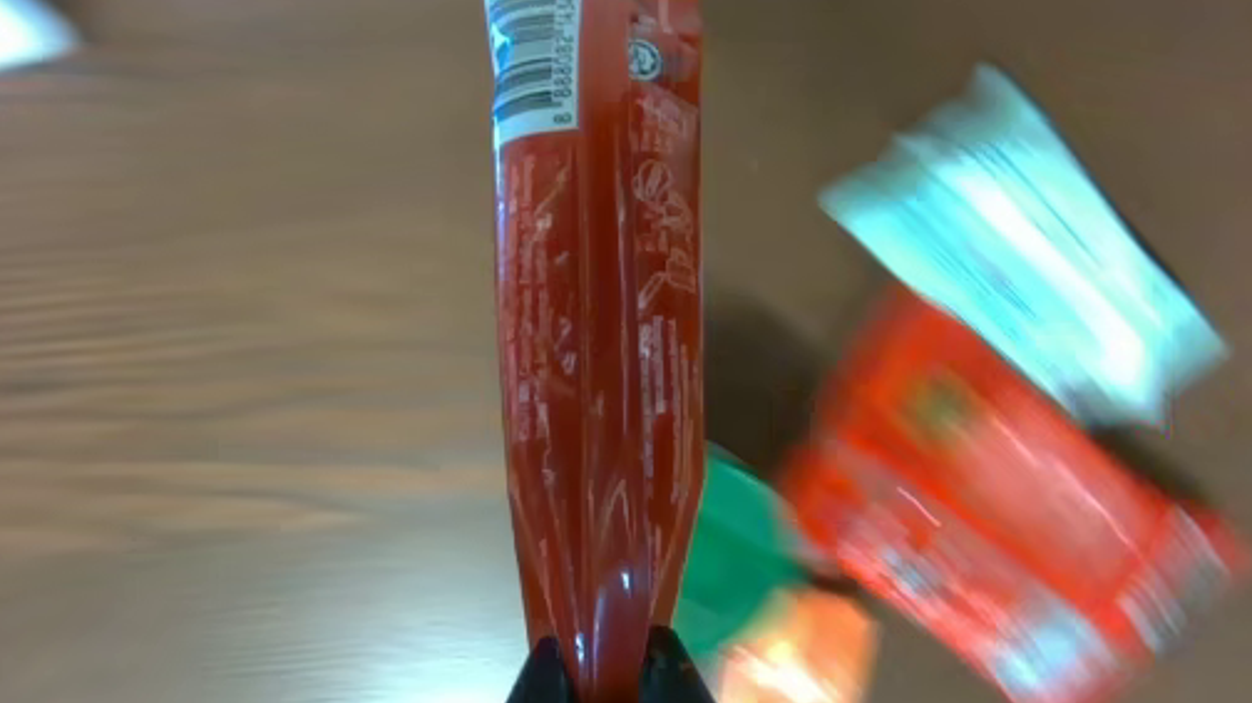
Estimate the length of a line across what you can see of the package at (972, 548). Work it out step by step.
Actual size ≈ 9.4 cm
Edge pixels: (914, 618), (1074, 428)
Size in pixels = √((1074 − 914)² + (618 − 428)²) = 248 px
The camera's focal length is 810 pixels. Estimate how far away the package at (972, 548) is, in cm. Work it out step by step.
Depth = focal length × actual size ÷ size in pixels = 810 × 9.4 ÷ 248 = 30.7 cm
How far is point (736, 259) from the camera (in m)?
0.34
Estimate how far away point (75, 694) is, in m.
0.36
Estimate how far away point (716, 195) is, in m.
0.34
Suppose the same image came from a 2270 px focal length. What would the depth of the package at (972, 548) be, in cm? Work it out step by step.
Depth = focal length × actual size ÷ size in pixels = 2270 × 9.4 ÷ 248 = 86.0 cm
